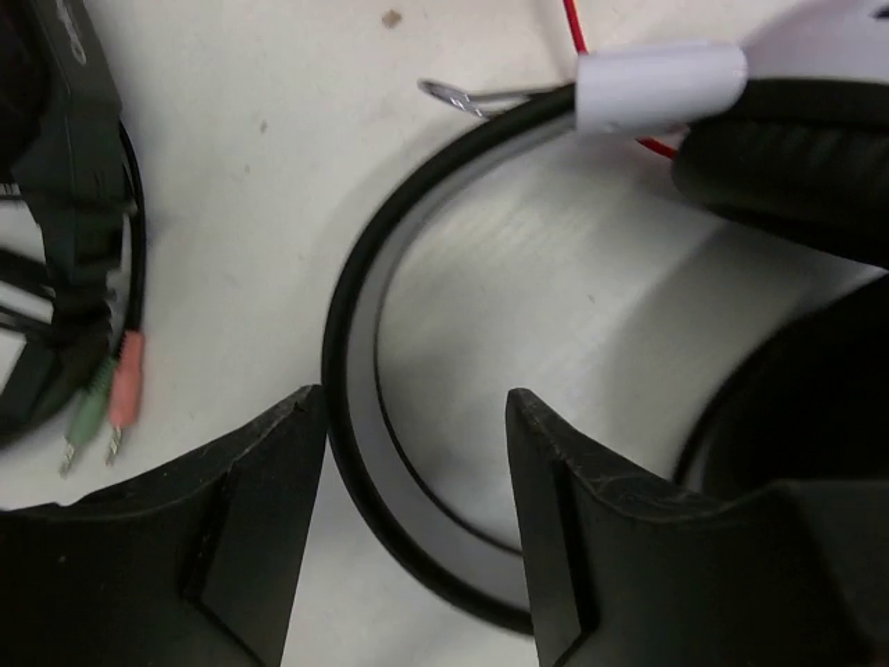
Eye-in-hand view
Centring the headphones at (785, 111) horizontally in the photo means moving it to the left.
As the camera sees it, getting the headphones at (785, 111) to the black ear cushion at (800, 181) takes a move of 0.3 centimetres right, 1.5 centimetres down and 0.1 centimetres back.
